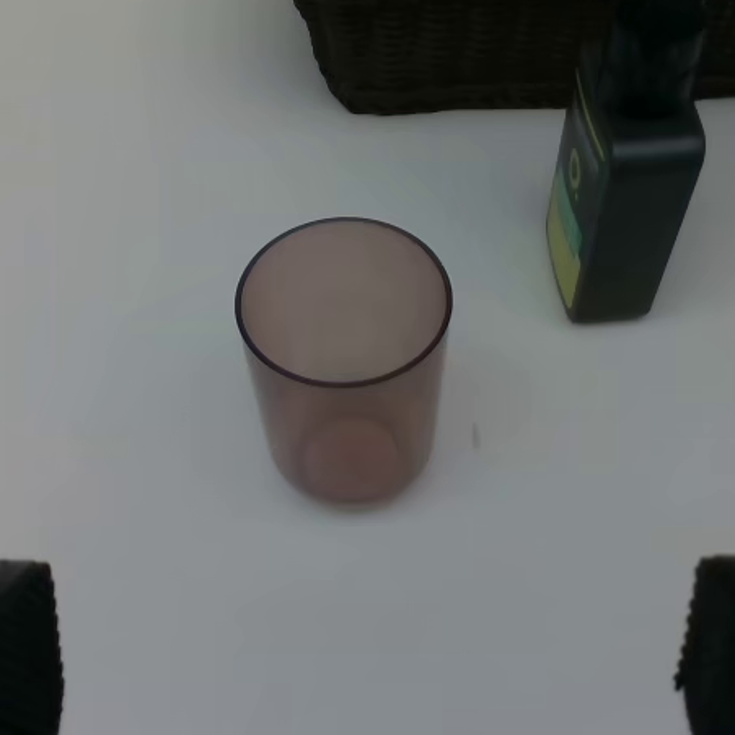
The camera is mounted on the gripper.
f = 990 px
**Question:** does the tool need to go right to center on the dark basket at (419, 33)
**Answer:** yes

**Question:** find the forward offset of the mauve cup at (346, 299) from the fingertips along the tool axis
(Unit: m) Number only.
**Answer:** 0.235

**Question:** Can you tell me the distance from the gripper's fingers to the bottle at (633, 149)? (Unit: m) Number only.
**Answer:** 0.258

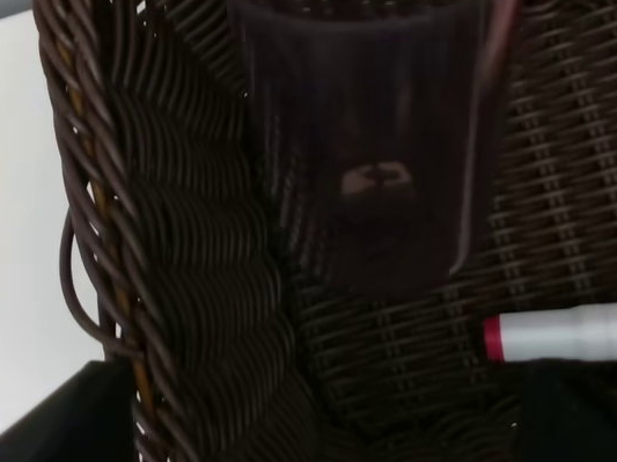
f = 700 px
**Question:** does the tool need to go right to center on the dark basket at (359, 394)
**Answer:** yes

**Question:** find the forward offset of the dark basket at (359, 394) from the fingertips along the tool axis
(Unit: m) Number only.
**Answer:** 0.093

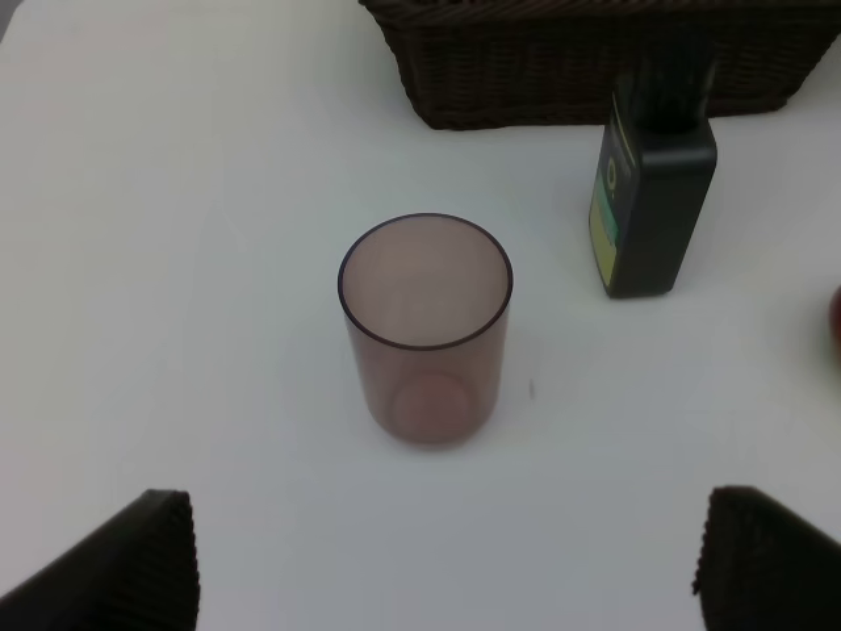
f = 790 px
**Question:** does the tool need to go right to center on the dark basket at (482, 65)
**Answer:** yes

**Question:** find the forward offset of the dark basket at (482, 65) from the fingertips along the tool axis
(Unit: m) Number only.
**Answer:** 0.391

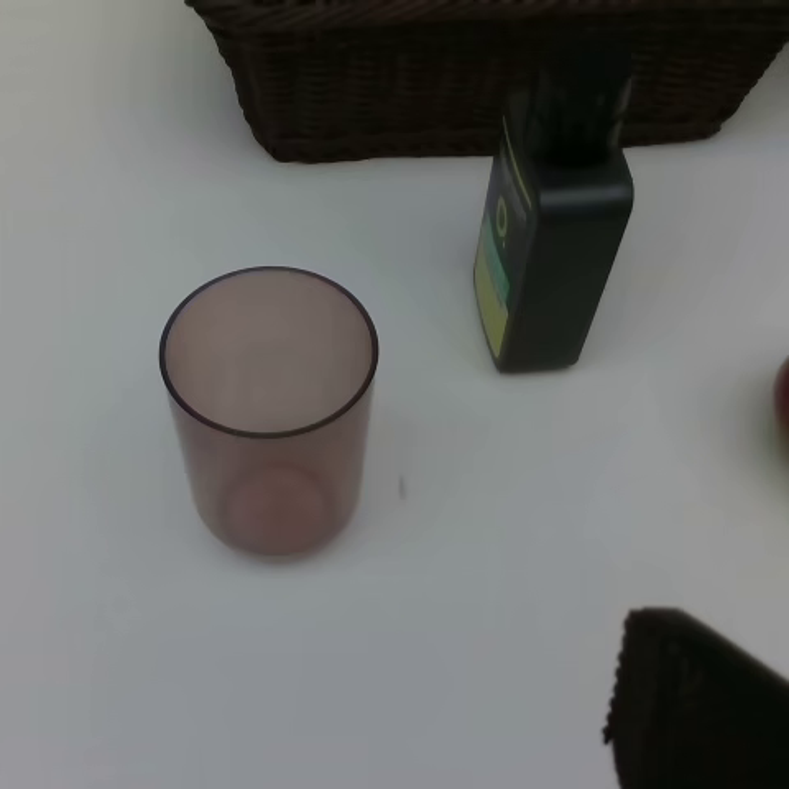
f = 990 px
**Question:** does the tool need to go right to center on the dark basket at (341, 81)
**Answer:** yes

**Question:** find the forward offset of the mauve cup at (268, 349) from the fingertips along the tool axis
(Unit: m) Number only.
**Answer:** 0.238

